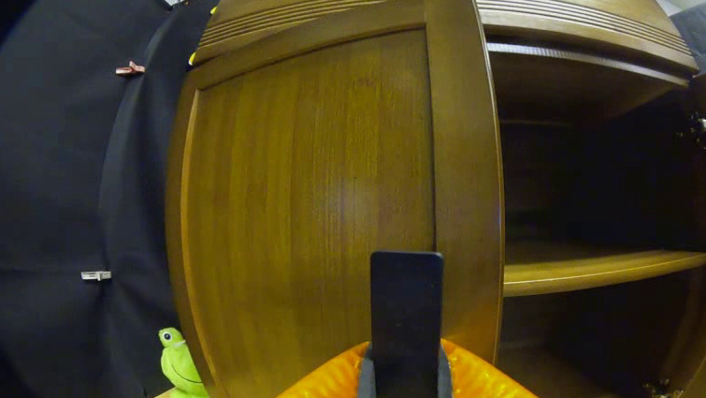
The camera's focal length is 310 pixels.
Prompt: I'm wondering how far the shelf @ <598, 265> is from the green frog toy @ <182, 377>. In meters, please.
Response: 0.584m

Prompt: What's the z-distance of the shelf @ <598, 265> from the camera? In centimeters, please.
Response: 19.6cm

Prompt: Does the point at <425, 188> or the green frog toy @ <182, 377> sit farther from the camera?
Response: the green frog toy @ <182, 377>

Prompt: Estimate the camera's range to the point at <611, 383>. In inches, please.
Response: 9.7in

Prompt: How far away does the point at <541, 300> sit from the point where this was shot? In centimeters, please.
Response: 50.0cm

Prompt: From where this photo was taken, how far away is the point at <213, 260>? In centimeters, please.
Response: 23.0cm

